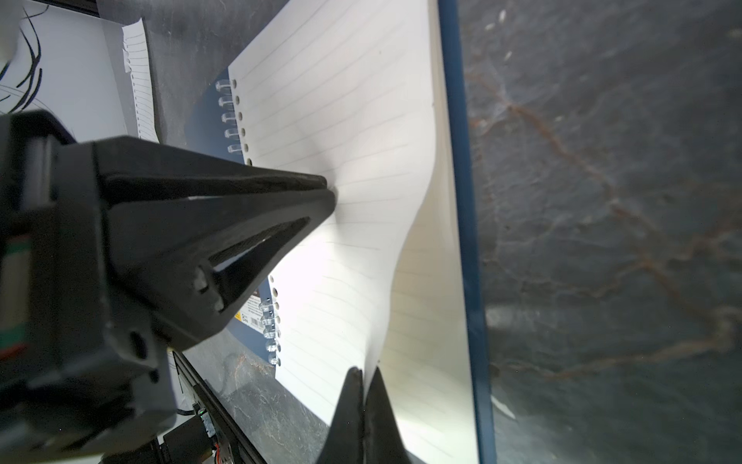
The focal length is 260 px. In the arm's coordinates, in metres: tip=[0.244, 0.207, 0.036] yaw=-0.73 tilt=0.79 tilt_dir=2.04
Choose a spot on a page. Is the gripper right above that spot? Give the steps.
Page: at (341, 101)
Spot straight below the gripper: (403, 347)
Error right in the picture ~ -0.032 m
Error up in the picture ~ 0.097 m
Picture right, in the arm's axes = (cos(yaw), sin(yaw)) = (cos(-0.73), sin(-0.73)) = (0.745, -0.667)
Picture up, in the arm's axes = (-sin(yaw), cos(yaw)) = (0.667, 0.745)
Move = error right * picture right + error up * picture up = -0.032 * (0.745, -0.667) + 0.097 * (0.667, 0.745) = (0.041, 0.094) m
New position = tip + move = (0.244, 0.207) + (0.041, 0.094) = (0.285, 0.301) m
Length of the move = sqrt(0.041**2 + 0.094**2) = 0.103 m
Lined up (within 0.02 m)? 0.103 >= 0.02, so no
